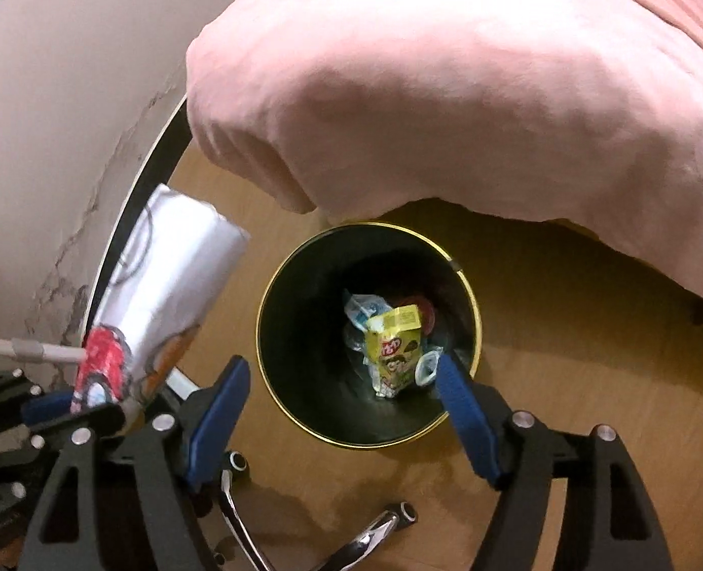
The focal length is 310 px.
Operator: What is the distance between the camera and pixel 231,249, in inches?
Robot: 5 in
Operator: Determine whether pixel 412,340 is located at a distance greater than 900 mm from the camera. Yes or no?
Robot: no
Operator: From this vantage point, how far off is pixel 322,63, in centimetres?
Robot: 17 cm
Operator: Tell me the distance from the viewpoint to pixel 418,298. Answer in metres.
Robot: 0.48 m
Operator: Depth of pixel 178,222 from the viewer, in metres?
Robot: 0.12 m
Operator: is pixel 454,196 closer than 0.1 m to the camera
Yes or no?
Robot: no
